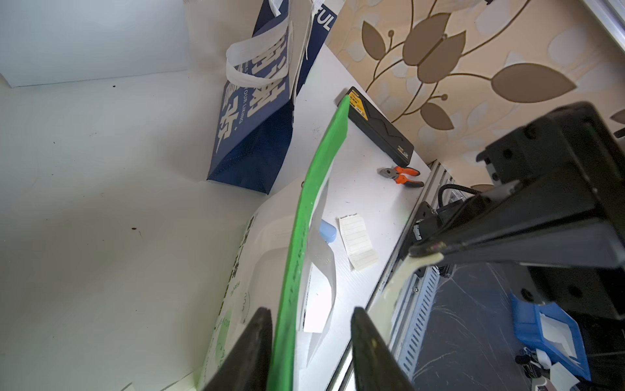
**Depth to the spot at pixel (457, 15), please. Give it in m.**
0.533

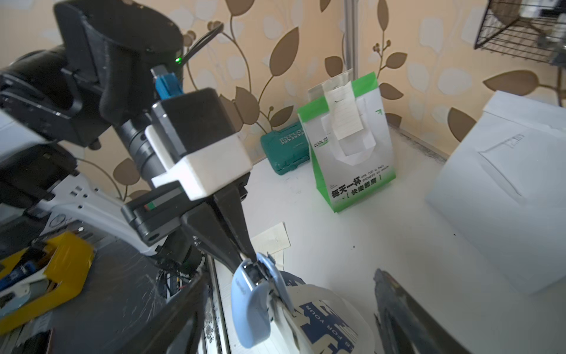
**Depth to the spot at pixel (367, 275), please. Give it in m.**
0.431

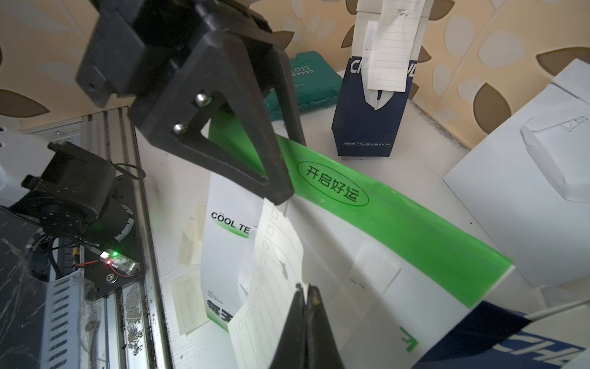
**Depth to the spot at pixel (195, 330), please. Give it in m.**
0.312

